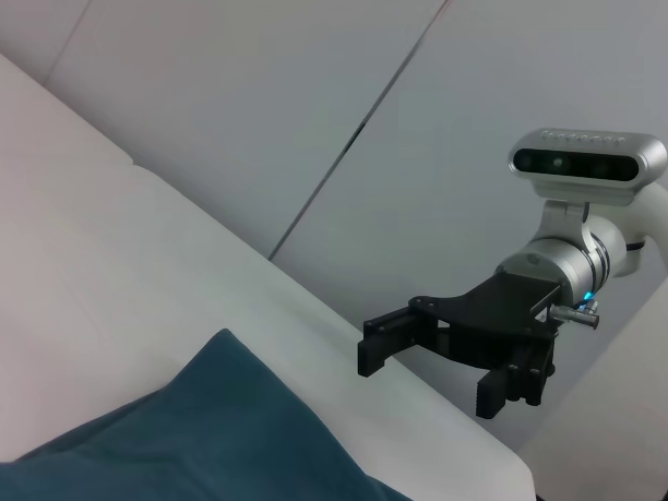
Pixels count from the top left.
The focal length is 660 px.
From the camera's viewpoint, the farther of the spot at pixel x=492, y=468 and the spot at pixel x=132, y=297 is the spot at pixel x=492, y=468.
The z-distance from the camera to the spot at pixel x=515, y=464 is 29.0 in.
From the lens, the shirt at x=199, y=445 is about 14.8 in away.
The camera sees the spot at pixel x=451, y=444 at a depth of 26.4 in.
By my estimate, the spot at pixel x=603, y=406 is 91.8 in from the camera.
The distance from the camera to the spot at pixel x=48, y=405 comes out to 13.7 in.
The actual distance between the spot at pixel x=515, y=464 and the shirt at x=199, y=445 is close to 18.6 in.
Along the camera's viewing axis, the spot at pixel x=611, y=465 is 95.0 in out.
